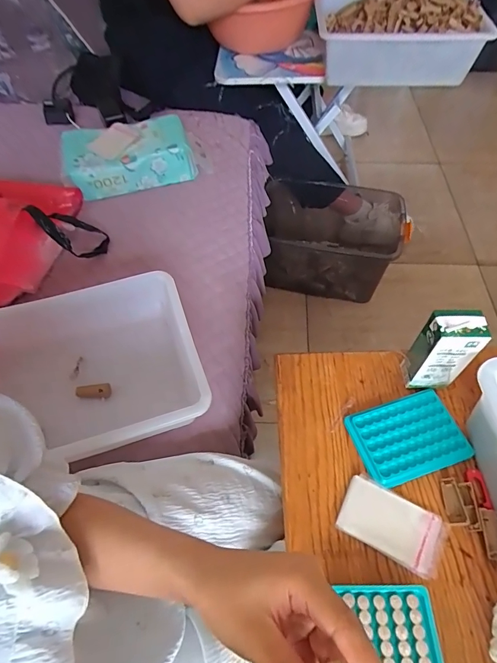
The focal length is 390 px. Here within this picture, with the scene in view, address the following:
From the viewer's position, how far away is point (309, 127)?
1262 millimetres

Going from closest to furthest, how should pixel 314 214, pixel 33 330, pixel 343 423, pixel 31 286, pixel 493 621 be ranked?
pixel 493 621, pixel 343 423, pixel 33 330, pixel 31 286, pixel 314 214

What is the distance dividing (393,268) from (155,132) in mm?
892

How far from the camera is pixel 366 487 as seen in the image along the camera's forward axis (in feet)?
1.519

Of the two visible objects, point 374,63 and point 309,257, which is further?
point 309,257

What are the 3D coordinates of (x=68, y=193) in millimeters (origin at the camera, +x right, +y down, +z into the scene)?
(-370, -285, 812)

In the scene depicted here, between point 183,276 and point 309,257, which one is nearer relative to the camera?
point 183,276

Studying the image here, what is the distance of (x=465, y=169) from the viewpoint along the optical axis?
1.821 m

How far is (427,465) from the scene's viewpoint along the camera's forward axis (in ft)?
1.546

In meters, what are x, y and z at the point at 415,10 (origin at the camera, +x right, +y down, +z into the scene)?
(0.422, -0.809, 0.996)

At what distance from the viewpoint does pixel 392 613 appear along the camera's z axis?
371 mm

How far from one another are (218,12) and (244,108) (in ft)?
0.752

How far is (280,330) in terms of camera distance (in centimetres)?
123.9

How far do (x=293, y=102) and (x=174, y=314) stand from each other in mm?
904

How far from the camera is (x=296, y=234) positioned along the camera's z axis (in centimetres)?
144.7

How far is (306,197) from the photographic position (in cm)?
133.6

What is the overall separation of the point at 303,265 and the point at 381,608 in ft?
3.328

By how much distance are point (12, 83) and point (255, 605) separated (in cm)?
127.6

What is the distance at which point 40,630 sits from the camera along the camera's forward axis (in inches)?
10.75

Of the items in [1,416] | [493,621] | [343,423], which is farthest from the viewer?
[343,423]

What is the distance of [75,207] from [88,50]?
0.550m

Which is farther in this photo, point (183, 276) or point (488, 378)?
point (183, 276)

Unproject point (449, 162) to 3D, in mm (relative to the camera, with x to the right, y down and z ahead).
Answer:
(930, -781, 1827)
